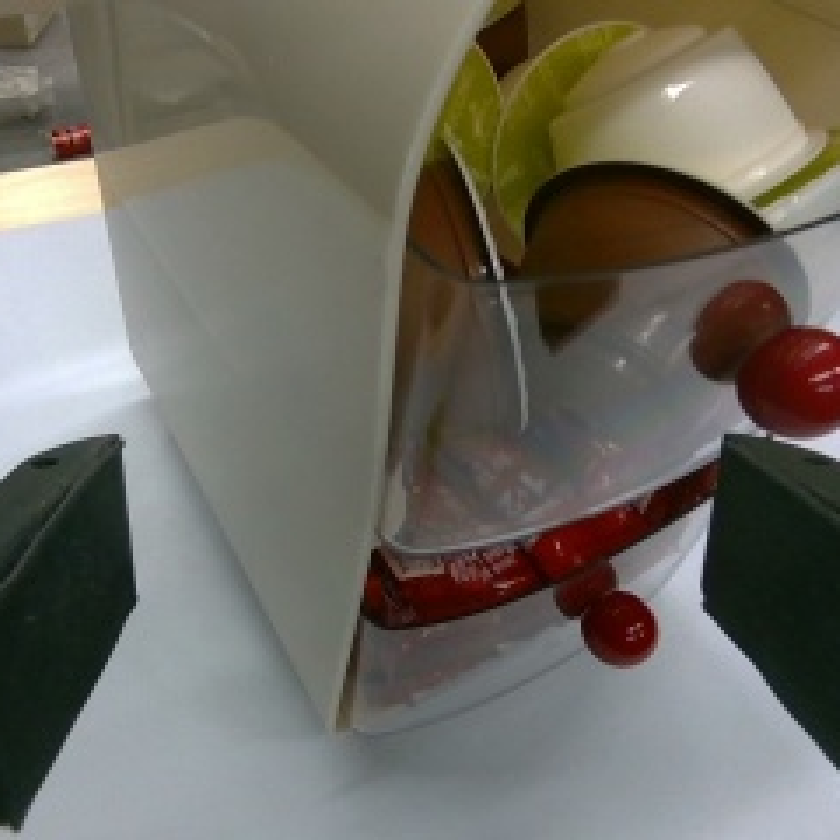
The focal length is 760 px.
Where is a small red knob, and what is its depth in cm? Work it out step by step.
Pixel: (617, 628)
Edges: (595, 604), (647, 656)
Apparent span = sqrt((647 - 595)^2 + (656 - 604)^2) = 74 px
True span ≈ 1.6 cm
Distance from the camera = focal length * true span / apparent span = 760 * 1.6 / 74 = 16.4 cm
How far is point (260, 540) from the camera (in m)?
0.191
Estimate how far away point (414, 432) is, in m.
0.094
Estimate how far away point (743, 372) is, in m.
0.113
